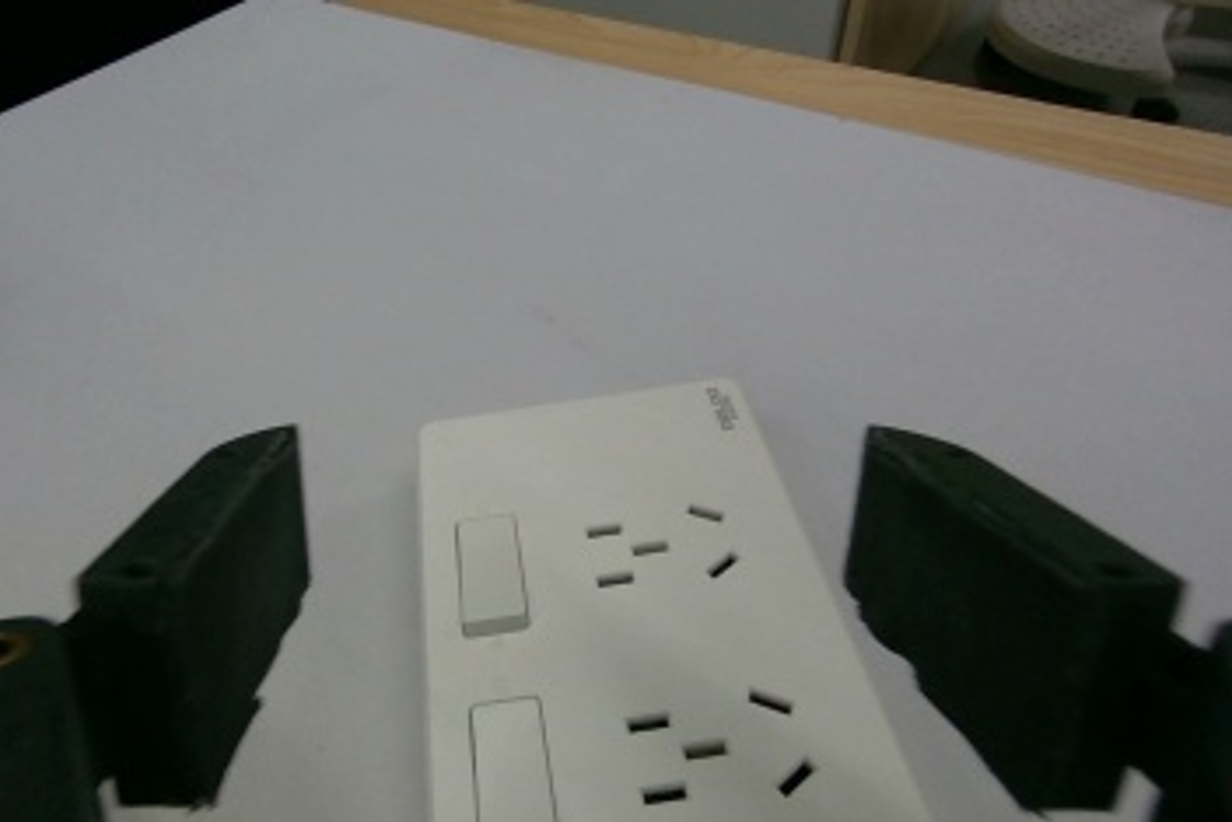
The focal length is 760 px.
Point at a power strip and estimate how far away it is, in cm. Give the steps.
Position in the image: (645, 645)
Edge pixels: (424, 623), (833, 609)
Size in the image = √((833 - 424)² + (623 - 609)²) = 409 px
Physical size ≈ 8.4 cm
Depth = focal length · physical size / size in the image = 760 · 8.4 / 409 = 15.6 cm
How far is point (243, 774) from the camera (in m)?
0.167
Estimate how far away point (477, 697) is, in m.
0.149
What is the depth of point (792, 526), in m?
0.166
